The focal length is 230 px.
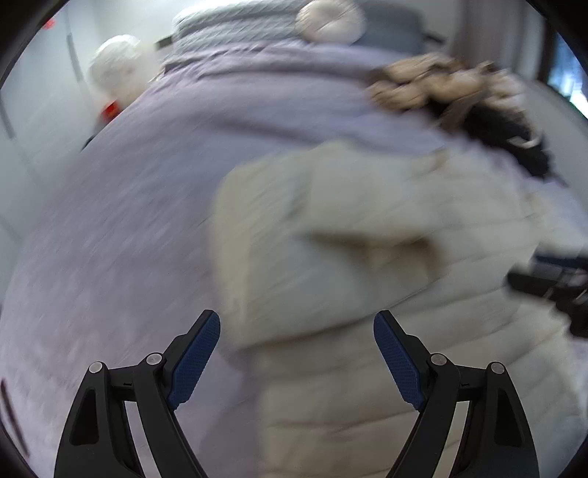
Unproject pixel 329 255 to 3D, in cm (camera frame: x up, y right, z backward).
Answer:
(-0.4, 2.9, -19.7)

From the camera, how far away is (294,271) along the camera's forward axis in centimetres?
18.9

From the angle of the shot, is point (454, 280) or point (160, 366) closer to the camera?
point (160, 366)

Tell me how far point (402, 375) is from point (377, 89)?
58.6cm

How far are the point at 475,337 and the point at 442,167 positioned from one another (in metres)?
0.252

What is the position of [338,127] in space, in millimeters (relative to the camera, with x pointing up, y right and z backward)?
(229, 80, -372)

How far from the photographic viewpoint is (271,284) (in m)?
0.185

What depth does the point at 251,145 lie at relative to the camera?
0.352 meters

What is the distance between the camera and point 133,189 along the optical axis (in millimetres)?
311

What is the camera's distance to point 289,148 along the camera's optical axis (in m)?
0.345

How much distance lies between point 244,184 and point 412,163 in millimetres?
242

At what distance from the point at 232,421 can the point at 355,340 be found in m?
0.127

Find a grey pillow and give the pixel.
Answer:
[235,29]

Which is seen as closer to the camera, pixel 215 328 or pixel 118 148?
pixel 215 328

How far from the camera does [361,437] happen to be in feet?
0.441

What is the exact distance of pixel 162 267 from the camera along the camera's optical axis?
0.753ft

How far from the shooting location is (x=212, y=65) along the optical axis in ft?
2.489

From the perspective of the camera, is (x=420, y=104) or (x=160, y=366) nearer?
(x=160, y=366)
